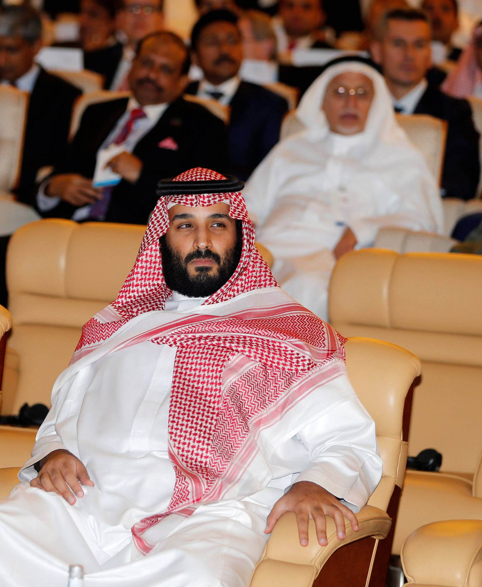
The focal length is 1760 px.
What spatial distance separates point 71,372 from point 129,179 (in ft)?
10.8

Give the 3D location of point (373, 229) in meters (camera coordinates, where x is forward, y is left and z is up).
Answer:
(7.71, -0.58, 0.28)

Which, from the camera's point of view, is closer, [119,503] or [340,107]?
[119,503]

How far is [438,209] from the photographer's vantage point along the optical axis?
8.08 metres

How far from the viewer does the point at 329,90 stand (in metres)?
8.50

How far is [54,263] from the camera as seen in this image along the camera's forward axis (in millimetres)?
6040

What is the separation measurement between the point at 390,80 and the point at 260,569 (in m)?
6.28

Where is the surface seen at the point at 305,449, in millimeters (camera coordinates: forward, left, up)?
(4258, -157, -379)

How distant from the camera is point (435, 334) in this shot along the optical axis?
545 centimetres

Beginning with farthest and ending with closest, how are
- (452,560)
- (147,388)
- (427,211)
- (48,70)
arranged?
(48,70) → (427,211) → (147,388) → (452,560)

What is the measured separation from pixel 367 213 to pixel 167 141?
3.21ft

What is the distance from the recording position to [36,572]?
3743 millimetres

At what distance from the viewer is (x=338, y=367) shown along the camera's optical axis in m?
4.26

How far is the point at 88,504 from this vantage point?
4.14 metres

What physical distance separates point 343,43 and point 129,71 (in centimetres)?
548

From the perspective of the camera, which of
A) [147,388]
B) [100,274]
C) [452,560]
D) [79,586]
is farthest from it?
[100,274]

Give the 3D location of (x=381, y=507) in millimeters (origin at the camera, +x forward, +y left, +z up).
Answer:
(4207, -337, -513)

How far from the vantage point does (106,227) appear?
6.05 metres

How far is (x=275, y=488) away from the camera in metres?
4.18

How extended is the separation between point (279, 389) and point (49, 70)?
7248 millimetres

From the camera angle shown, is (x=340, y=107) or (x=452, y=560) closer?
(x=452, y=560)

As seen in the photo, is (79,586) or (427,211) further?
(427,211)

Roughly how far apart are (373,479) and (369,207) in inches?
158
